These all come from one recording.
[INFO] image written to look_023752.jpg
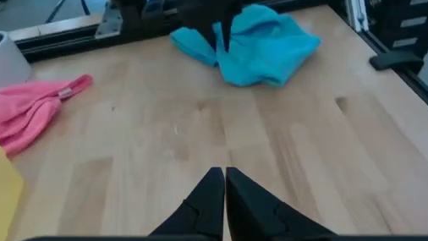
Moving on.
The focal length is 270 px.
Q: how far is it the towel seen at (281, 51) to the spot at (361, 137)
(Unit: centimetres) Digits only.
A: 16
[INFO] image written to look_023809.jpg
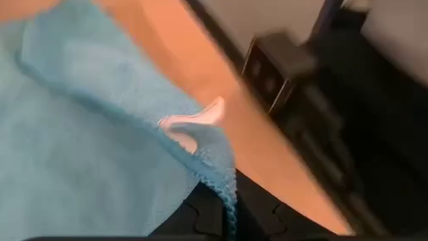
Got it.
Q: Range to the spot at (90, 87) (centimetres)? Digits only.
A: 22
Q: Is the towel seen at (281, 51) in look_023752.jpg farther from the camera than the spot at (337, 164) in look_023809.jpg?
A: Yes
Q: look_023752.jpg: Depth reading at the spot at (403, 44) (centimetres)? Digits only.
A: 59
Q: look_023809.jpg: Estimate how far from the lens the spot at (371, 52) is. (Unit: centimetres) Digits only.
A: 52
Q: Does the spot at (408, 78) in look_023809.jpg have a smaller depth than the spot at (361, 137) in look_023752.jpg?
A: No
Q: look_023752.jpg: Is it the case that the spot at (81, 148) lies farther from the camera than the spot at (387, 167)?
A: Yes
